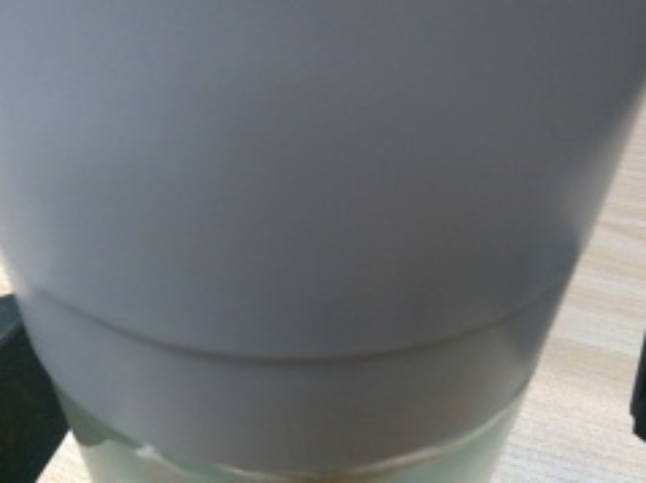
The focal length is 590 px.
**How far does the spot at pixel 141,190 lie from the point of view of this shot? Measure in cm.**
It's 5 cm away.

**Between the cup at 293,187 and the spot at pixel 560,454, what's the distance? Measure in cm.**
I get 17 cm.

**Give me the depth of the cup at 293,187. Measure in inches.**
Around 2 in.

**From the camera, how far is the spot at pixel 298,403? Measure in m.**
Estimated at 0.07 m.

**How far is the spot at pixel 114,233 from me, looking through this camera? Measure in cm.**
Depth: 5 cm.

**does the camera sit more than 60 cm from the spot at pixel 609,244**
no

